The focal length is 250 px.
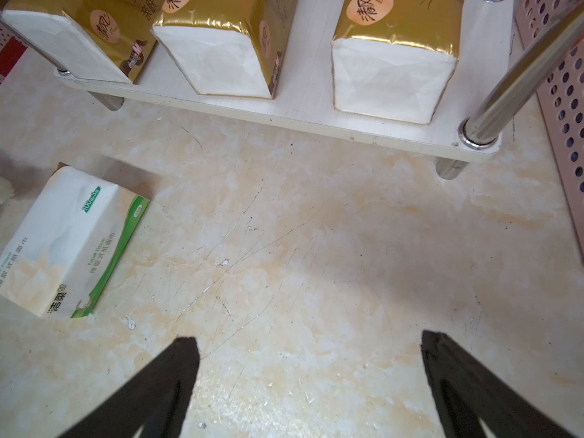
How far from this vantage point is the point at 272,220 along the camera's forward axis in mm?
286

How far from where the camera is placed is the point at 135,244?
12.23 inches

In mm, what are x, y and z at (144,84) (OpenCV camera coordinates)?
(-165, -141, 286)

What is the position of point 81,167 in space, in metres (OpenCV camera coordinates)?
(-0.292, -0.067, 0.360)

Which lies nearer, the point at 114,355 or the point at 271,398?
the point at 271,398

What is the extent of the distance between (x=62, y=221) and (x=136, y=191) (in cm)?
8.1

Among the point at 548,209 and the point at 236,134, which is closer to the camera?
the point at 548,209

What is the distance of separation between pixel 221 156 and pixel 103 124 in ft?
0.65

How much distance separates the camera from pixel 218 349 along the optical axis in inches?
10.16

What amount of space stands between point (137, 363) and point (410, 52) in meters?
0.36

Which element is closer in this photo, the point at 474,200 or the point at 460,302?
the point at 460,302

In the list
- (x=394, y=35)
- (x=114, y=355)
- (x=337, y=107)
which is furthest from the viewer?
(x=114, y=355)

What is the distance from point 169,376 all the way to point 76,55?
32.3 cm

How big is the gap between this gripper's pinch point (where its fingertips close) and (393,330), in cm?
17.1

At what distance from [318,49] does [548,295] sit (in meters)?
0.32

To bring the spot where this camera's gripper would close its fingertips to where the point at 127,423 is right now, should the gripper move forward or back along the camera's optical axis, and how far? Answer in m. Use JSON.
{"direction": "back", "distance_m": 0.028}

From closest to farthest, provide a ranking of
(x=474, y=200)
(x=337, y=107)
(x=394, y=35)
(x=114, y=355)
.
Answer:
(x=394, y=35)
(x=337, y=107)
(x=474, y=200)
(x=114, y=355)

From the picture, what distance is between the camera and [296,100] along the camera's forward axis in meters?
0.24

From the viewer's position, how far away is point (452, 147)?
20.3 centimetres

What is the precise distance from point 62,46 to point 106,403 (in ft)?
1.08

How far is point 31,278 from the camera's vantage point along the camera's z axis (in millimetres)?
255

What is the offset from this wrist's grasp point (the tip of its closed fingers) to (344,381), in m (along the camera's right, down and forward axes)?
(0.042, 0.092, 0.133)

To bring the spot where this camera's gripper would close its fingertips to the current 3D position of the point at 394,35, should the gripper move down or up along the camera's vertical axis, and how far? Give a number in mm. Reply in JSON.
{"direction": "up", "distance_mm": 160}

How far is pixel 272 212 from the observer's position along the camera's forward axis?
28.8cm

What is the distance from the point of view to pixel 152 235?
310mm

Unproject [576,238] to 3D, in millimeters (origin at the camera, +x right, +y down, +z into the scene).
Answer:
(278, 18, 221)

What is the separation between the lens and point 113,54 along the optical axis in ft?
0.84
